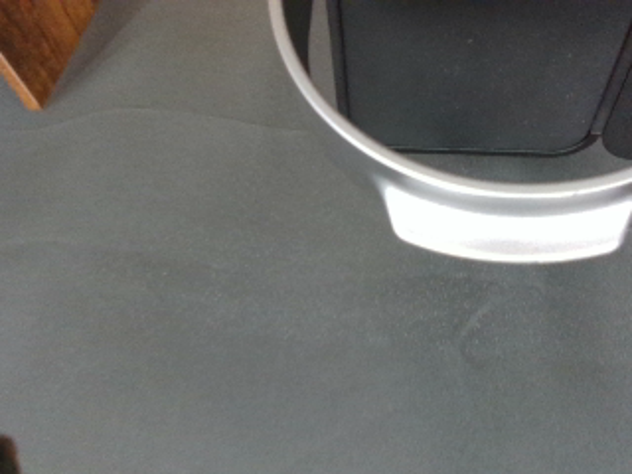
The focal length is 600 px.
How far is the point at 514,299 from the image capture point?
350 mm

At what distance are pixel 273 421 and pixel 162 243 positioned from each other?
14.3cm

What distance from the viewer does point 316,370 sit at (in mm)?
344

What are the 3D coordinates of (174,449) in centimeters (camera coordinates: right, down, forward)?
(-8.1, 11.4, 32.7)

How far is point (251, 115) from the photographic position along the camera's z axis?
0.466 metres

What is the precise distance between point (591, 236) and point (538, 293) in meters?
0.233

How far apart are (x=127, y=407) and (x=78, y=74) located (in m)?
0.327

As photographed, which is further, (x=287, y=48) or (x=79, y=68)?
(x=79, y=68)

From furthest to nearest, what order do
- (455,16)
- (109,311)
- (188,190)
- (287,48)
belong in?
(188,190) → (109,311) → (455,16) → (287,48)

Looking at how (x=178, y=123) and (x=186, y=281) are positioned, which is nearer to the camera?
(x=186, y=281)

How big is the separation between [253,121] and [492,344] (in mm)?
244

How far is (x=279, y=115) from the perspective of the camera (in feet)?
1.527

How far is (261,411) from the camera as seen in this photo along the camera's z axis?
1.101 feet

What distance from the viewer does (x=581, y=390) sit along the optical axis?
323mm

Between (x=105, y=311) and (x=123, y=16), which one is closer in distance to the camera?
(x=105, y=311)

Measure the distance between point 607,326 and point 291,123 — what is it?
0.847 ft

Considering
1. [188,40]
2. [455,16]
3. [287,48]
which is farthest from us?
[188,40]

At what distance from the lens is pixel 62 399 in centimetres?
34.6

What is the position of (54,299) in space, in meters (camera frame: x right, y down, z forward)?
(-0.171, 0.039, 0.383)

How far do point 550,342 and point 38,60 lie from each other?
1.520ft

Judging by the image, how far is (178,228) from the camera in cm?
40.8

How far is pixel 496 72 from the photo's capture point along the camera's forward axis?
25.3cm

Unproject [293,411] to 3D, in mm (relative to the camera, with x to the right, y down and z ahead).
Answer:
(-18, 96, 333)
